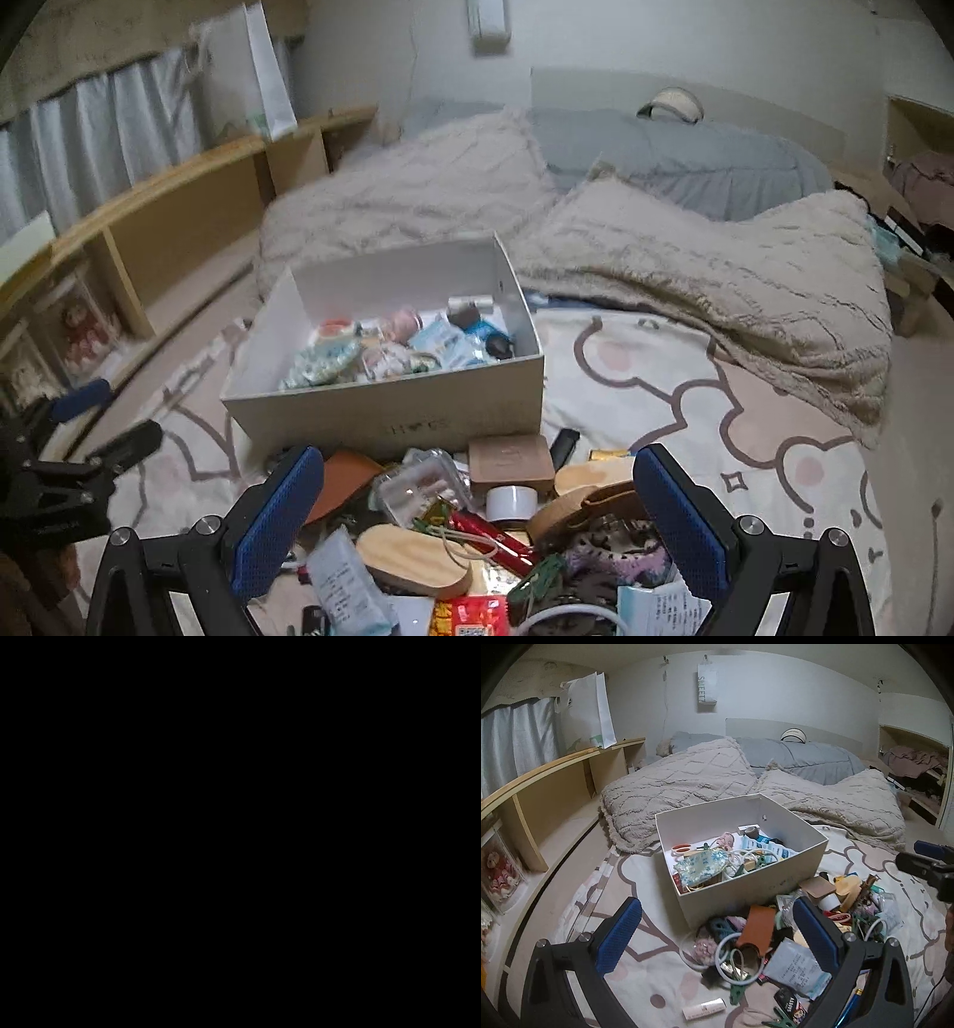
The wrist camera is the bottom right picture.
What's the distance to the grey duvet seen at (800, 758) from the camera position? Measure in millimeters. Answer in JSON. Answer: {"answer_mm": 805}
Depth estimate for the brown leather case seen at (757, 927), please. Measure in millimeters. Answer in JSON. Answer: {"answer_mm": 251}
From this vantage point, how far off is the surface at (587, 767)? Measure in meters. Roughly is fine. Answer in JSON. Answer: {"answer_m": 0.78}
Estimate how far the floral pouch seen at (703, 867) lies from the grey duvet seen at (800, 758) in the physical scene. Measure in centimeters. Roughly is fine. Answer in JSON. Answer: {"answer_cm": 84}
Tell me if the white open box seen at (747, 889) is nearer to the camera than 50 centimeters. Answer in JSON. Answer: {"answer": true}
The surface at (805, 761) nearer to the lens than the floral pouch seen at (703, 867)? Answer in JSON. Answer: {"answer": false}
